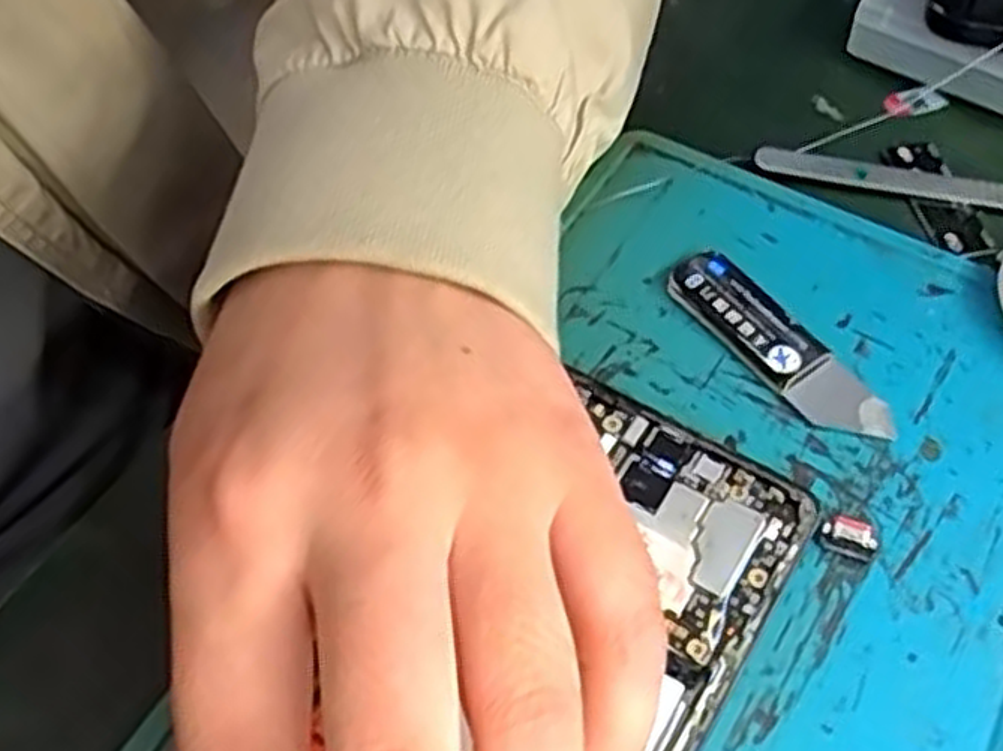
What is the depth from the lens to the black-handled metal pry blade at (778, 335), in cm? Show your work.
Edges: (683, 257), (885, 440)
Actual size across the view: about 6.8 cm
Size in the image = sqrt((885 - 683)^2 + (440 - 257)^2) = 273 px
Focal length: about 1010 px
Depth = focal length * actual size / size in the image = 1010 * 6.8 / 273 = 25.2 cm
